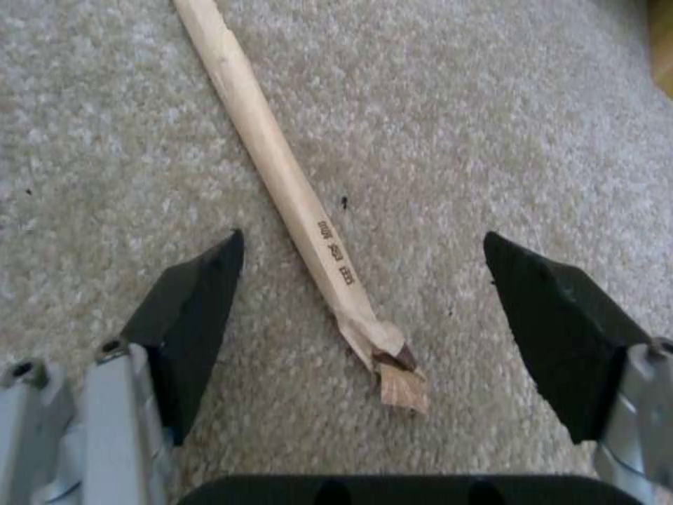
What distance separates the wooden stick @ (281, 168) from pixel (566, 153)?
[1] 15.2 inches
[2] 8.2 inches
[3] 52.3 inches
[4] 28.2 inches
2

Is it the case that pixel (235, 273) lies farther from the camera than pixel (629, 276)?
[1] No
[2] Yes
1

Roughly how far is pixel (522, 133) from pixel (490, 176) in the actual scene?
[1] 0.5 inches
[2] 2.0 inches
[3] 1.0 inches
2

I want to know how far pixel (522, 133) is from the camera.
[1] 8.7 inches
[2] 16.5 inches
1

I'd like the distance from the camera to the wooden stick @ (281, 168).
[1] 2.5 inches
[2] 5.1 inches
2

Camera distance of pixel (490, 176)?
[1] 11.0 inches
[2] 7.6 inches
2

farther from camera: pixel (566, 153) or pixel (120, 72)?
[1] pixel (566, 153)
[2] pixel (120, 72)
1

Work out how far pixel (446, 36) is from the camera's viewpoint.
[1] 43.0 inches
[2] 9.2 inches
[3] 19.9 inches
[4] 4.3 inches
2

